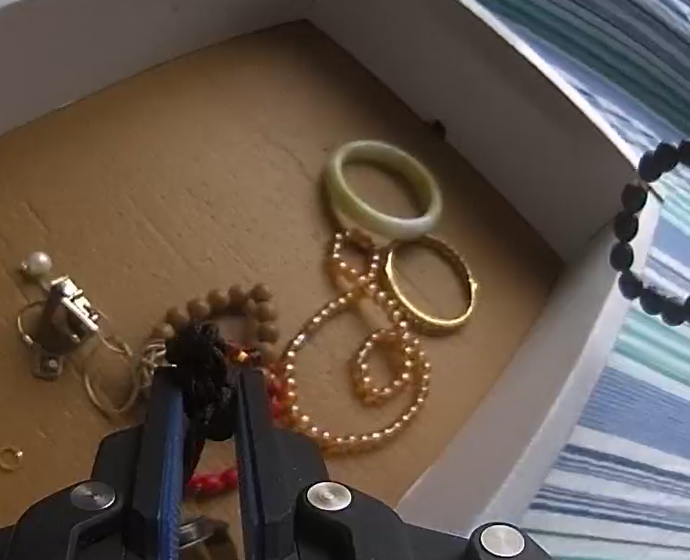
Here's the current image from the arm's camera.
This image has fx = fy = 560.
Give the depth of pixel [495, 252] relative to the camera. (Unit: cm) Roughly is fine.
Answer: In this image, the depth of pixel [495, 252] is roughly 39cm.
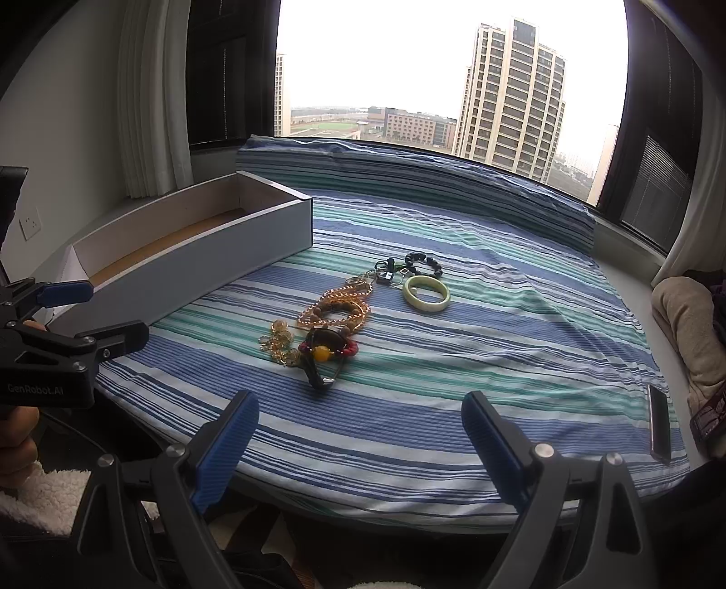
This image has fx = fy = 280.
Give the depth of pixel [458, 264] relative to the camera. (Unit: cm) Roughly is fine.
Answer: In this image, the depth of pixel [458, 264] is roughly 52cm.
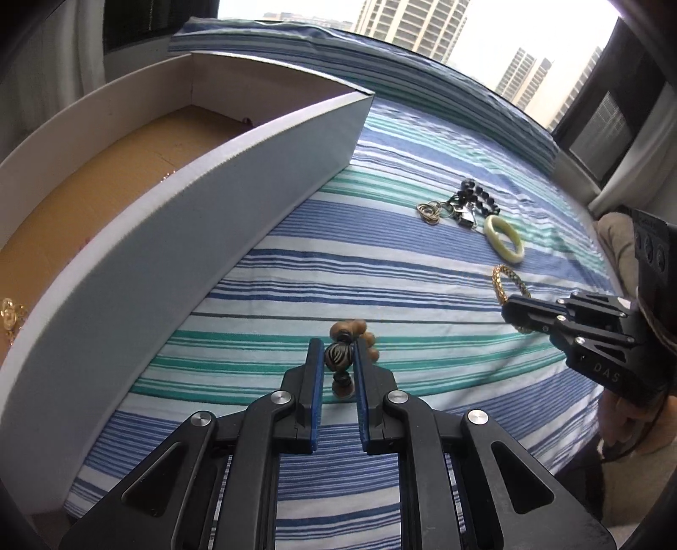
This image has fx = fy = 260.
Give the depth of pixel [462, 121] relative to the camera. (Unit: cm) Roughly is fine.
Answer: In this image, the depth of pixel [462, 121] is roughly 55cm.
